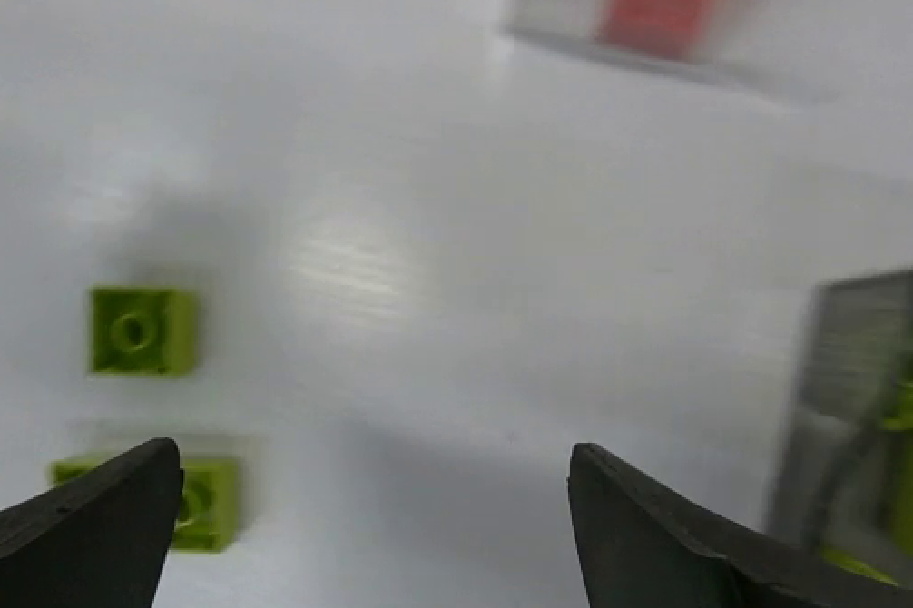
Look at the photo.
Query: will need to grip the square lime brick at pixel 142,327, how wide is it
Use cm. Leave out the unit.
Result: 3.5
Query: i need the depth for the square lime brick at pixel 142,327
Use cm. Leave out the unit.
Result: 24.9
